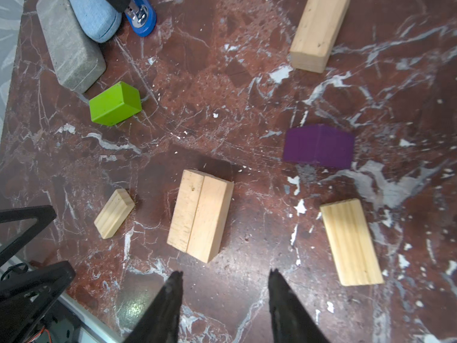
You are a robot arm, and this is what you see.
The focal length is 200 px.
Picture this frame reflected across its vertical center line. On which side of the paired bricks, left or right, does the lime-green brick at (116, 103) land?
1: right
2: left
Answer:
1: right
If a grasp were aimed at the exact centre of this view, on which side of the lime-green brick at (116, 103) would the gripper close, left or right?
1: left
2: right
Answer:
2: right
A helper must lay a rope straight from the camera to one object. Which requires the longest rope, the purple block at (318, 146) or the lime-green brick at (116, 103)?
1: the lime-green brick
2: the purple block
Answer:
1: the lime-green brick
Which side of the purple block at (318, 146), right or left, should a spoon go if it must sit between the purple block at (318, 146) and the paired bricks in the picture?
1: right
2: left
Answer:
2: left
Would a depth camera at this viewpoint give the purple block at (318, 146) a greater depth reading than the lime-green brick at (116, 103)?
1: no
2: yes
Answer:
1: no
